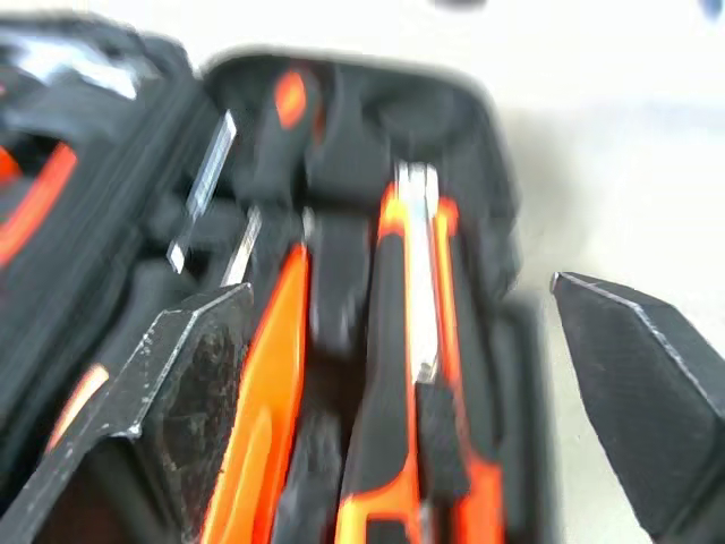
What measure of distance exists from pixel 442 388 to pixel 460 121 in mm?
130

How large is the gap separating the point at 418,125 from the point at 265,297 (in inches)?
4.29

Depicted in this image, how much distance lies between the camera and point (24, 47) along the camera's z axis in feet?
0.689

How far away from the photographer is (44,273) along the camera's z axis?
0.133m

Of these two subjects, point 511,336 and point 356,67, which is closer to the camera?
point 511,336

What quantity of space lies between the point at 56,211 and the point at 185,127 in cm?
6.0

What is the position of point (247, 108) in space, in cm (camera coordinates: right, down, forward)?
(-5.4, -7.5, 20.4)

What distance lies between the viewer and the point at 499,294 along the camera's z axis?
149mm

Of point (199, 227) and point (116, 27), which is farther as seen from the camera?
point (116, 27)

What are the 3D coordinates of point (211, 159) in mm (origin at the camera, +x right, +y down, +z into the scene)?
(-62, -46, 180)

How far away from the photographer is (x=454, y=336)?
13.4cm

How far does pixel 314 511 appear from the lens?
0.109 meters

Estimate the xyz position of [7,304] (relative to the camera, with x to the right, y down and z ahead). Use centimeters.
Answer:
(-10.2, 0.9, 12.5)

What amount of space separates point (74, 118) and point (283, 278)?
0.383ft

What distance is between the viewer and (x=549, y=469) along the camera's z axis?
4.79 inches

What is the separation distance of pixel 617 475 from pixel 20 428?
134 millimetres

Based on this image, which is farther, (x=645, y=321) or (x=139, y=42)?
(x=139, y=42)

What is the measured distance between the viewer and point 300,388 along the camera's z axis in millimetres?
130

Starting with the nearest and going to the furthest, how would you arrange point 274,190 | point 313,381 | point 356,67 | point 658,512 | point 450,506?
point 658,512
point 450,506
point 313,381
point 274,190
point 356,67

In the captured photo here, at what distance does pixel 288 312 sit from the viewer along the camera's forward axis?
0.141 meters

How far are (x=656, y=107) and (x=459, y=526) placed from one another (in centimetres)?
25.8

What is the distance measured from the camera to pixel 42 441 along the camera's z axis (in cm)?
11.3

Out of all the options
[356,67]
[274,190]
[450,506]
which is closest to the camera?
[450,506]
